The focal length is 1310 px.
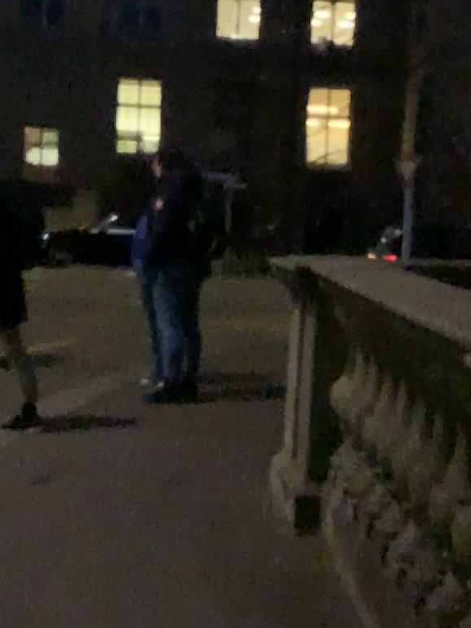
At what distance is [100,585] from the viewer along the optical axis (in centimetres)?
438

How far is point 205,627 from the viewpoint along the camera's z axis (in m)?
3.99

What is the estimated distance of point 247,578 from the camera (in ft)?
14.8

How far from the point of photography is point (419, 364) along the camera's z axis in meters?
3.64

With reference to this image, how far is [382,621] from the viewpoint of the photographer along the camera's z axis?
388 centimetres
